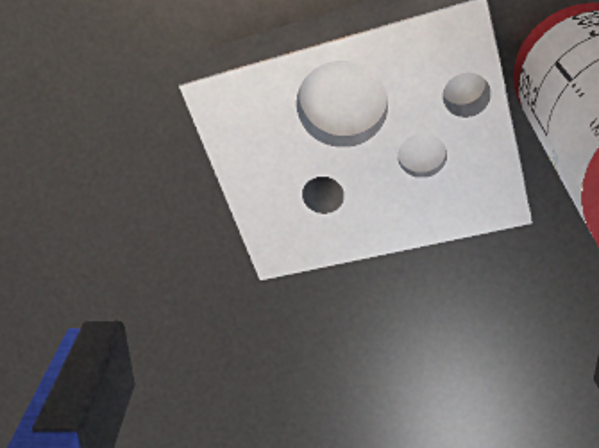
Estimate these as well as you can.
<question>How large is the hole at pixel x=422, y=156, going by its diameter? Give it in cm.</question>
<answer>2 centimetres</answer>
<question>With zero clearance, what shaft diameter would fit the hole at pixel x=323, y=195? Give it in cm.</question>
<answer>2 centimetres</answer>
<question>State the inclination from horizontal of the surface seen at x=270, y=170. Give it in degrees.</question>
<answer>0 deg</answer>
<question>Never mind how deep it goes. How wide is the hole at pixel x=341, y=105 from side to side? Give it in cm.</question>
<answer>4 centimetres</answer>
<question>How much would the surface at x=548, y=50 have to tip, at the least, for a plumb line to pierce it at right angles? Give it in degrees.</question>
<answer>90 deg</answer>
